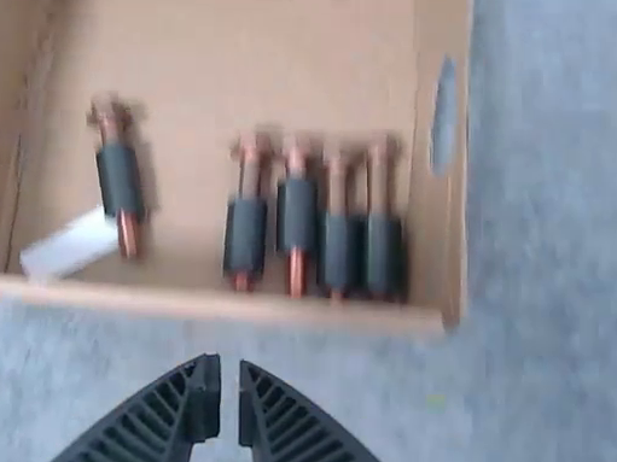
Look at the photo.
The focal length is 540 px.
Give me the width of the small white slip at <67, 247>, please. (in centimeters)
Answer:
2.1
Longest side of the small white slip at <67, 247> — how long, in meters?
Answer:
0.046
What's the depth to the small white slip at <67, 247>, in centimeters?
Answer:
25.0
